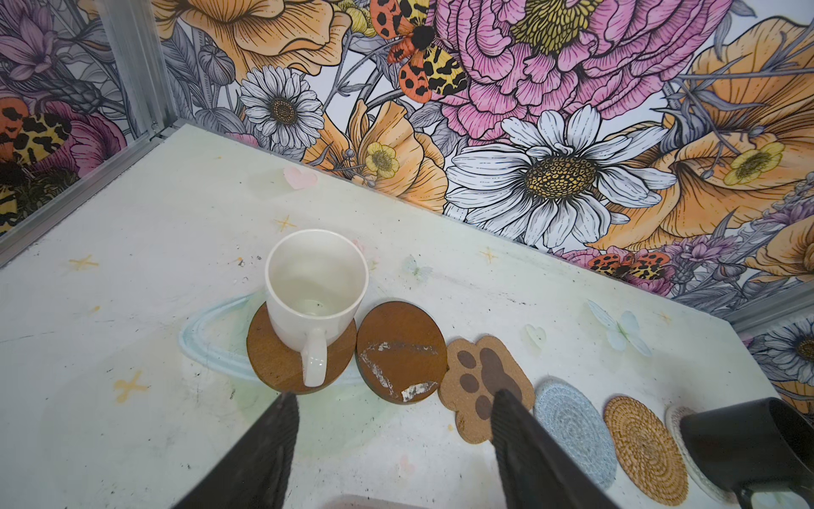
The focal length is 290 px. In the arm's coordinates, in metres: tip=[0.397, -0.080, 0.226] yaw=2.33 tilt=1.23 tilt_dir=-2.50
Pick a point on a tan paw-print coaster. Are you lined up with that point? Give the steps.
Tan paw-print coaster: at (469, 366)
Where the gripper would land, going straight down: (314, 484)
Error right in the image ~ 0.163 m
Error up in the image ~ 0.107 m
Image right, in the arm's axes = (cos(yaw), sin(yaw)) = (cos(2.33), sin(2.33)) = (-0.688, 0.725)
Image up, in the arm's axes = (-sin(yaw), cos(yaw)) = (-0.725, -0.688)
Move = error right * image right + error up * image up = 0.163 * (-0.688, 0.725) + 0.107 * (-0.725, -0.688) = (-0.190, 0.045) m
Target = tip + move = (0.397, -0.080) + (-0.190, 0.045) = (0.207, -0.035) m
Length of the move = sqrt((-0.190)**2 + 0.045**2) = 0.195 m
Lined up (within 0.02 m)? 0.195 >= 0.02, so no
